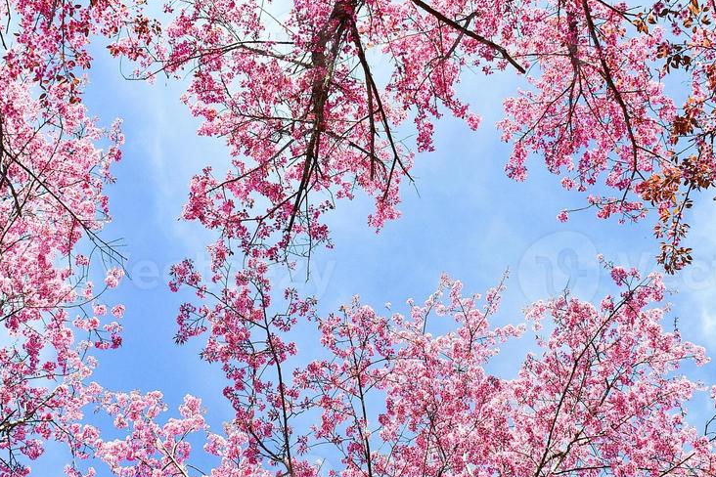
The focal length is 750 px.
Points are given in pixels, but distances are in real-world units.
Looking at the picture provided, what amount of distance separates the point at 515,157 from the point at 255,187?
5.14 metres

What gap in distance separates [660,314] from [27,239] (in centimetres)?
984

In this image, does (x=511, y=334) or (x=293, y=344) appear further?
(x=511, y=334)

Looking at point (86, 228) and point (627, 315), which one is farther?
point (627, 315)

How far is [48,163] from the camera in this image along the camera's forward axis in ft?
36.5

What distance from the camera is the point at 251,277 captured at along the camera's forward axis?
33.3 ft

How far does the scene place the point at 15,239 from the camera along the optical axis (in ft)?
35.0

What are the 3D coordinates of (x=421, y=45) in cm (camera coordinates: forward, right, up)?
(1226, 102, 306)

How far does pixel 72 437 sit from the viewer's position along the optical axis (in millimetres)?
10442

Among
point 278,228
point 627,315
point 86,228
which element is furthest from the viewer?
point 627,315

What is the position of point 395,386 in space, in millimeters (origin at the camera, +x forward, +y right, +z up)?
(11698, 602, -2369)

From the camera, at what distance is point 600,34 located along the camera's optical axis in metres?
9.34

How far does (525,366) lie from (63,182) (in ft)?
25.8

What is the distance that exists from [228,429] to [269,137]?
414 centimetres

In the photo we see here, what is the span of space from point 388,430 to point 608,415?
3.35 meters

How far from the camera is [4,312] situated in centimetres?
1019

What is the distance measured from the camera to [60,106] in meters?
9.75

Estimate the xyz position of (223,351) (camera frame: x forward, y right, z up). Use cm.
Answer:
(1032, -187, -159)

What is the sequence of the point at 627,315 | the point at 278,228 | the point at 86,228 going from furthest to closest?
1. the point at 627,315
2. the point at 278,228
3. the point at 86,228

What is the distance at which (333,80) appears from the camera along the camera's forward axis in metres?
8.37

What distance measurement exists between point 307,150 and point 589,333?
5.85 m

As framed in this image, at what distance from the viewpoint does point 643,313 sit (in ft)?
38.2
